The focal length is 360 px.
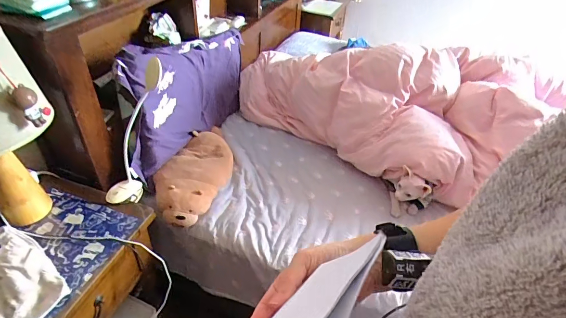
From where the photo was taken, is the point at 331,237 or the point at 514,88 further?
the point at 514,88

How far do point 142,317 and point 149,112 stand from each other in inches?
24.61

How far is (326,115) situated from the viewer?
1418 mm

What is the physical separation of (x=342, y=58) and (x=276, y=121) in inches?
14.21

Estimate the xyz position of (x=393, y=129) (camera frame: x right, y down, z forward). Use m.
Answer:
(0.387, -0.101, 1.243)

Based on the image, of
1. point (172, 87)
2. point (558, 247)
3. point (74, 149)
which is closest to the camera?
point (558, 247)

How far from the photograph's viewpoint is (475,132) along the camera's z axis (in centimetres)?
120.1

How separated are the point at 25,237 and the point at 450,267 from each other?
988mm

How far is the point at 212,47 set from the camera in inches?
48.89

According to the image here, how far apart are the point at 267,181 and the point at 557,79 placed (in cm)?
114.3

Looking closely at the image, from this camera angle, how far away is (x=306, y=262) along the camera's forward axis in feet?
1.165

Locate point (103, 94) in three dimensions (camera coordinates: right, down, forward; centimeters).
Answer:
(-54.0, -19.4, 107.5)

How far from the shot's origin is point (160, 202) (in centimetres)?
104.9

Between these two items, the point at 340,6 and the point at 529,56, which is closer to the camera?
the point at 529,56

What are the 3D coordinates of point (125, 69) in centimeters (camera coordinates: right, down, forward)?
(-44.0, -25.0, 99.9)

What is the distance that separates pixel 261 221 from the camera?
113.4 cm

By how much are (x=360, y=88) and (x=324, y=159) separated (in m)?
0.294

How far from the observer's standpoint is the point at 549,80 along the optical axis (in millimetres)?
1326

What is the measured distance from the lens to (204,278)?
3.952 ft

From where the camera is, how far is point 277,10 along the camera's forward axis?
1.830m

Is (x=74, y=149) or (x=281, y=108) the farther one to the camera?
(x=281, y=108)

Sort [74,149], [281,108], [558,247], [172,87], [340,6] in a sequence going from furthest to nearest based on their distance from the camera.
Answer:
[340,6], [281,108], [172,87], [74,149], [558,247]

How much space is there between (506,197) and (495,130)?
1085mm
